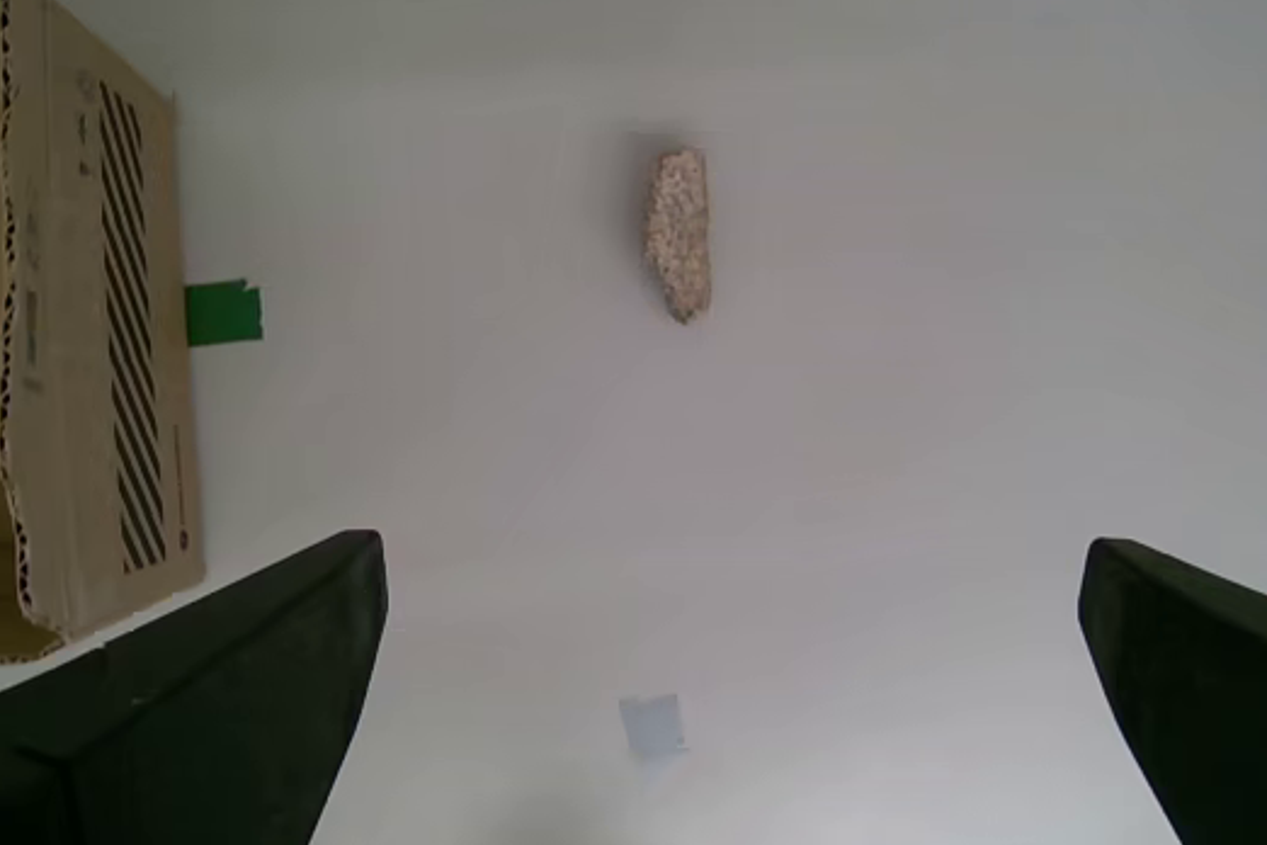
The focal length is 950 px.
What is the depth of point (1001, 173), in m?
0.421
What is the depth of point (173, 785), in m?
0.068
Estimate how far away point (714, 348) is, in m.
0.410
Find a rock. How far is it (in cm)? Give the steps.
Pixel: (678, 197)
Opposite edges: (678, 151), (678, 319)
Apparent size = 319 - 151 = 168 px
Actual size ≈ 6.6 cm
Distance from the camera = focal length · actual size / apparent size = 950 · 6.6 / 168 = 37.3 cm
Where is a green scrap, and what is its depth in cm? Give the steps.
Pixel: (226, 307)
Opposite edges: (187, 316), (260, 308)
Apparent size = √((260 - 187)² + (316 - 308)²) = 73 px
Actual size ≈ 3.0 cm
Distance from the camera = focal length · actual size / apparent size = 950 · 3.0 / 73 = 39.0 cm
